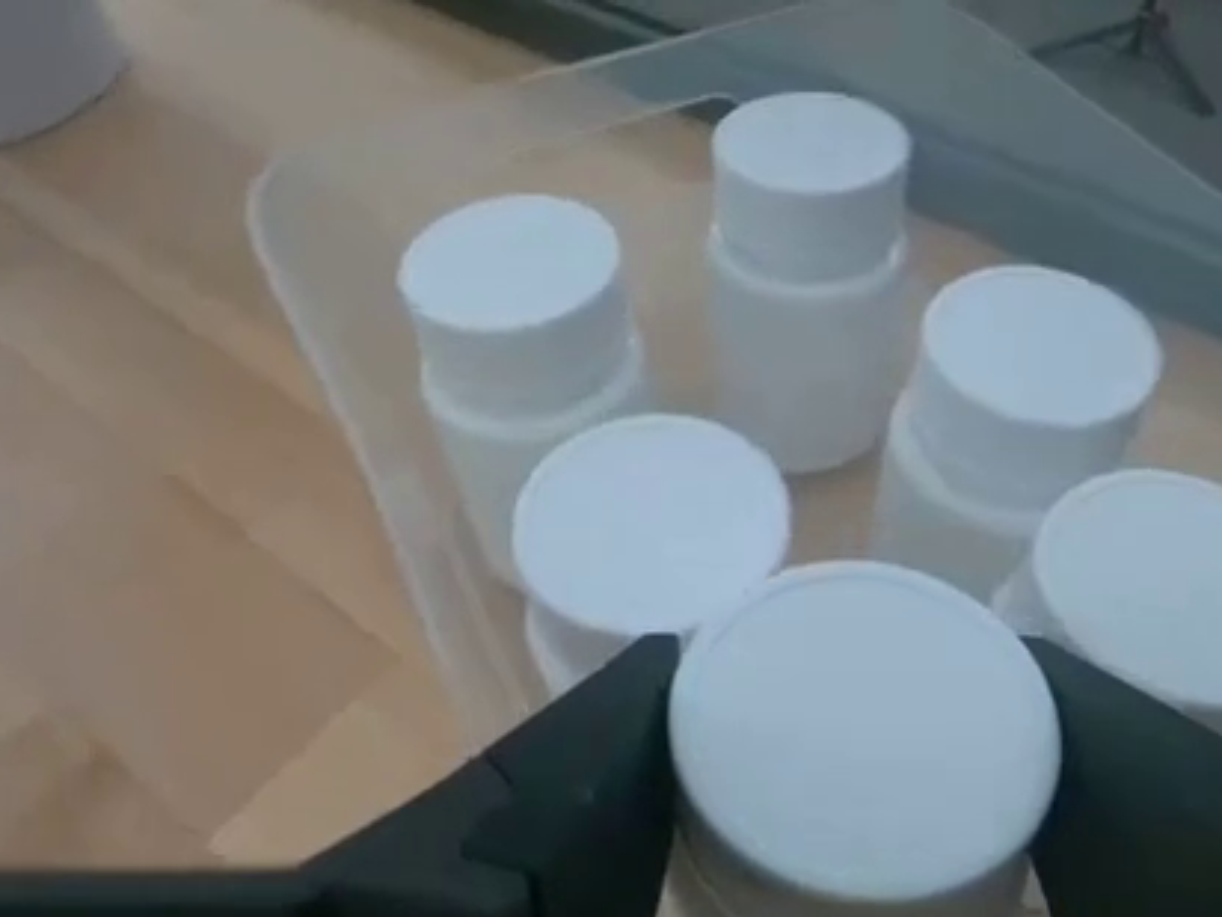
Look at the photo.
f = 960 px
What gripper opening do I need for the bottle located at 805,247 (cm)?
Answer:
3.7 cm
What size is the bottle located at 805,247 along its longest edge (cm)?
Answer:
7.7 cm
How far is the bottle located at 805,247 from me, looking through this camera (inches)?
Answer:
6.8 in
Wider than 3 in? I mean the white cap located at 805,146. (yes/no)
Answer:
No
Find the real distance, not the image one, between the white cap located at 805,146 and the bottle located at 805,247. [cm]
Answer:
1.8 cm
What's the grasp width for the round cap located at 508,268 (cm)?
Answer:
3.4 cm
